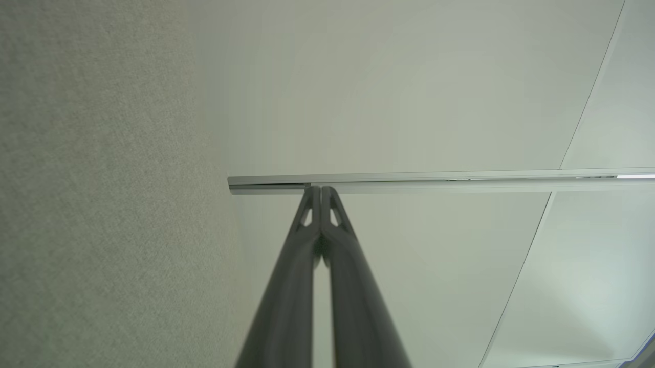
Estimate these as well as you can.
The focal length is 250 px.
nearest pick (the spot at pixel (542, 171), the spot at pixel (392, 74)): the spot at pixel (392, 74)
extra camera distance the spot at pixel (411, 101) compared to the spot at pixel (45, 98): 0.515 meters
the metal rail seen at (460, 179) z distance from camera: 0.746 meters
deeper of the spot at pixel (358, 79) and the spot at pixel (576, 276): the spot at pixel (576, 276)
